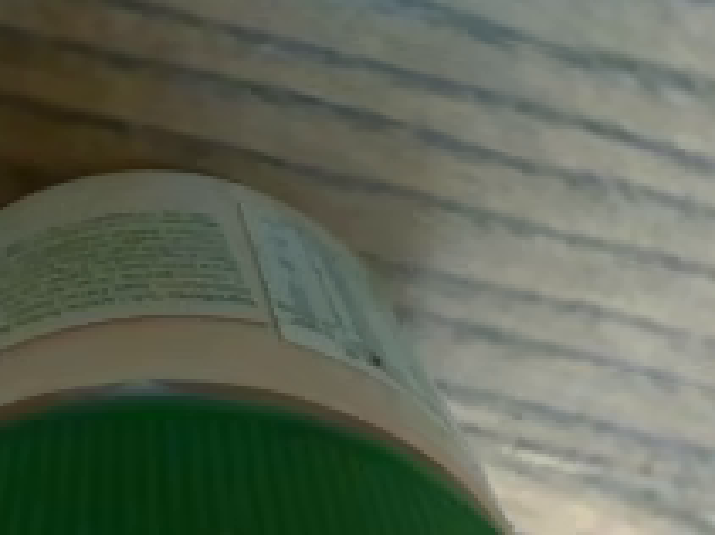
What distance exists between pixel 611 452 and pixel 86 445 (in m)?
0.103

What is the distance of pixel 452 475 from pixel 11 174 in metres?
0.067

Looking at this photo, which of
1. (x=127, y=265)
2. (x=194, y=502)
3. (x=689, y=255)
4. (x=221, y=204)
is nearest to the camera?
(x=194, y=502)

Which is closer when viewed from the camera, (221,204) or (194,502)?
(194,502)

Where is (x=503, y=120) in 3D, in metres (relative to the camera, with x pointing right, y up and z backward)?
(0.017, 0.018, -0.141)

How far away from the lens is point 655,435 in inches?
6.49

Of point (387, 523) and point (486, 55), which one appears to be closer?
point (387, 523)

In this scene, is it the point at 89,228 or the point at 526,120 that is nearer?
the point at 89,228

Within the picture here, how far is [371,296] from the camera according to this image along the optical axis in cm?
13.3

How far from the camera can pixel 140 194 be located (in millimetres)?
125

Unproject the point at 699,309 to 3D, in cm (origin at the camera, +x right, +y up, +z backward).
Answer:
(4.5, -0.6, -15.8)

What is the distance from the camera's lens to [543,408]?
159mm

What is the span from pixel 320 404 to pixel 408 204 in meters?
0.057

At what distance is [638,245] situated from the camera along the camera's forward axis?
152 mm

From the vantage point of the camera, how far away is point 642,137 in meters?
0.146

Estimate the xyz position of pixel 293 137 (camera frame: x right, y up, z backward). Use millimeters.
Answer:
(-8, 16, -135)

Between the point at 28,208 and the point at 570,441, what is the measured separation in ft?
0.273

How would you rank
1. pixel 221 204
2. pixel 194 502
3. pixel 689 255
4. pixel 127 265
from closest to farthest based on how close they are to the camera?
pixel 194 502, pixel 127 265, pixel 221 204, pixel 689 255

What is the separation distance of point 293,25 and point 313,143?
0.048ft

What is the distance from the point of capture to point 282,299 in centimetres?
10.9

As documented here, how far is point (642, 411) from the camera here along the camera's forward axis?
0.534ft

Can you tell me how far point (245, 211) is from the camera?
0.128 meters

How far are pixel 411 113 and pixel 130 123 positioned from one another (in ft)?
0.111
